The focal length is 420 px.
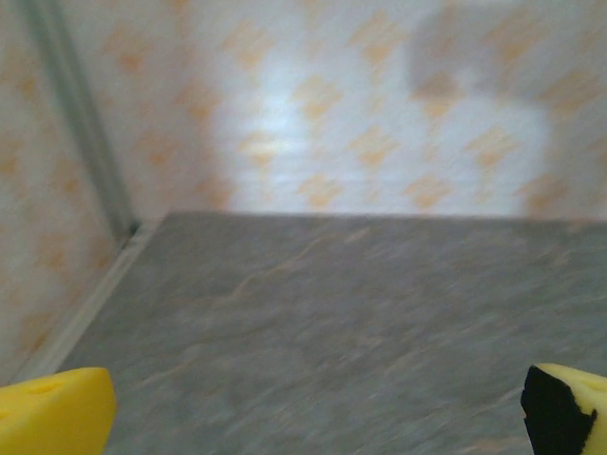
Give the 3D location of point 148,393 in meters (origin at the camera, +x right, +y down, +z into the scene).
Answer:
(-0.136, 0.146, 0.362)

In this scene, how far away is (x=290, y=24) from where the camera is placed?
45.0 cm

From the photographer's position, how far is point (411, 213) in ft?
1.840

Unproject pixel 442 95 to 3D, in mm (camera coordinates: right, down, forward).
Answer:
(158, -151, 471)

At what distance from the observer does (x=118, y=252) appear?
58.9 cm

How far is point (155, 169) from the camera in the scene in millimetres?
573

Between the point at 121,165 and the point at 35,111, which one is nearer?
the point at 35,111

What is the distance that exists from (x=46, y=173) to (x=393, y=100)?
0.411 m

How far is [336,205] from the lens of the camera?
1.867 ft

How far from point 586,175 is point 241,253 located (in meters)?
0.437

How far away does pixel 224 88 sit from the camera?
1.637ft

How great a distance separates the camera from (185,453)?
1.038 ft

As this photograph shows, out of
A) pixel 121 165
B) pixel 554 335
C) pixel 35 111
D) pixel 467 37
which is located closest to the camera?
pixel 554 335

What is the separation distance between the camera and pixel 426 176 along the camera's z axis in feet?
1.734

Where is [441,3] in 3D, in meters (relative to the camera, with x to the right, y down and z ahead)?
(0.140, -0.228, 0.421)

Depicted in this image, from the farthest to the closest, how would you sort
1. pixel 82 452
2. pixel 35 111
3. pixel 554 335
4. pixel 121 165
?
pixel 121 165 > pixel 35 111 > pixel 554 335 > pixel 82 452

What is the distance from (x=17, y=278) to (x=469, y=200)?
540mm

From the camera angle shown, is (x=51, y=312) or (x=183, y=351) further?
(x=51, y=312)

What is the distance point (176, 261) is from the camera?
0.513 metres

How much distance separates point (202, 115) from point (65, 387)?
0.478 m

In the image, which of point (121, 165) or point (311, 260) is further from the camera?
point (121, 165)

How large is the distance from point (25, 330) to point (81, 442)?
0.456 metres

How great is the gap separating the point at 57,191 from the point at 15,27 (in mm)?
177
